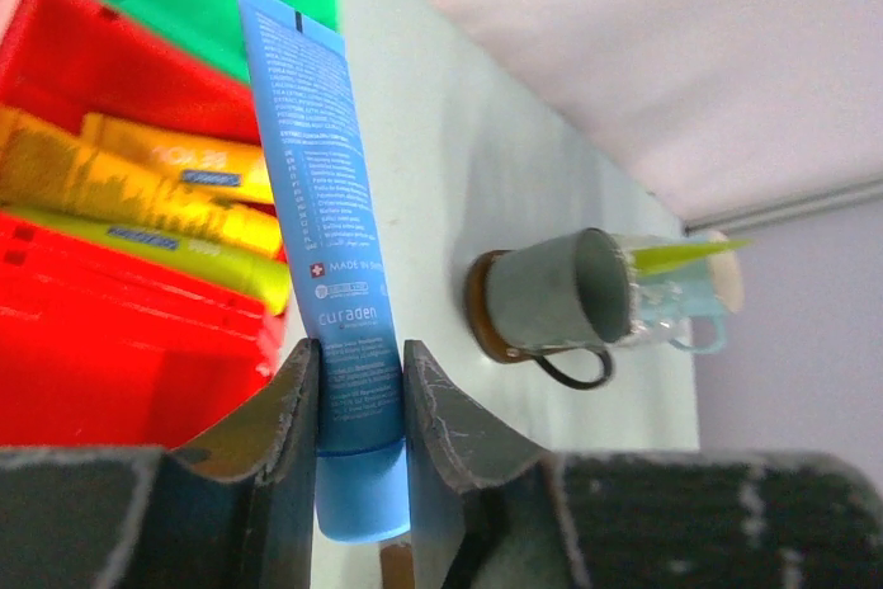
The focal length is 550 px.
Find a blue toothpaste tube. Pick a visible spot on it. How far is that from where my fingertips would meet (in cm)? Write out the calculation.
Where the fingertips would meet: pixel (368, 355), depth ≈ 14.9 cm
Blue toothpaste tube: pixel (301, 84), depth ≈ 14.4 cm
Ahead = object depth - fingertip depth = 14.4 - 14.9 = -0.5 cm
Right of the fingertips ≈ -1.8 cm
Down from the fingertips ≈ -7.2 cm
Total distance = sqrt(ahead^2 + right^2 + down^2) = sqrt((-0.5)^2 + (-1.8)^2 + (-7.2)^2) = 7.4 cm
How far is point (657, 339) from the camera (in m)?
0.509
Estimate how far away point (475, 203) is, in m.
0.523
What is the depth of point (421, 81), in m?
0.509
